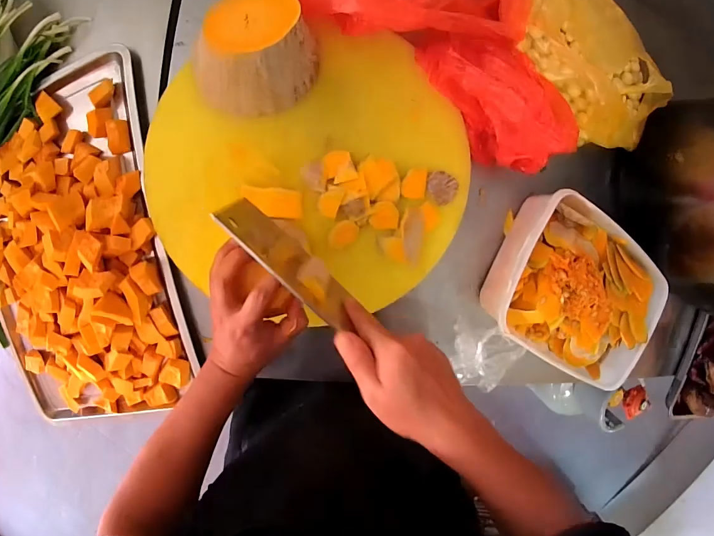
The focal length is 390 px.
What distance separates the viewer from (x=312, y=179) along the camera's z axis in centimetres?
45.8

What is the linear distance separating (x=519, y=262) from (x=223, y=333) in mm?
360

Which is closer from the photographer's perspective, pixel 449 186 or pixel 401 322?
pixel 449 186

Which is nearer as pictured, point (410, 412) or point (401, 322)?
point (410, 412)

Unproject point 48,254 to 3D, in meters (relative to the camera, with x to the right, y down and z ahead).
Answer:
(-0.431, -0.032, 0.419)

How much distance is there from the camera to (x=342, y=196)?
46.3 centimetres

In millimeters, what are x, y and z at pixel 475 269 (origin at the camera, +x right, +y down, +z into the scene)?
(174, -1, 554)

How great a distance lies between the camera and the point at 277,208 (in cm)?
46.3

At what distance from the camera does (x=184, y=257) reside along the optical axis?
0.463 metres

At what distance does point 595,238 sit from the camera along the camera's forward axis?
495 mm

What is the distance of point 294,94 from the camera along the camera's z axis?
42.0cm

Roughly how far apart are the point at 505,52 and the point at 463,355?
435mm

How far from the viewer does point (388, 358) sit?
30.7 cm

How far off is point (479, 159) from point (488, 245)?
140 millimetres

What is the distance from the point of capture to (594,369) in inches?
22.25

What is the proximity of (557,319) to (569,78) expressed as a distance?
341 mm

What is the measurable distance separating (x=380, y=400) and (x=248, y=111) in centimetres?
35.1

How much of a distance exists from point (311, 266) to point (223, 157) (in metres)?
0.189

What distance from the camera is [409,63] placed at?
45.7cm

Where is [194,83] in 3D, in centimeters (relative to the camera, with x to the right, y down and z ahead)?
(-19.1, -23.0, 40.4)

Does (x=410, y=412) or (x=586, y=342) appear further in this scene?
(x=586, y=342)
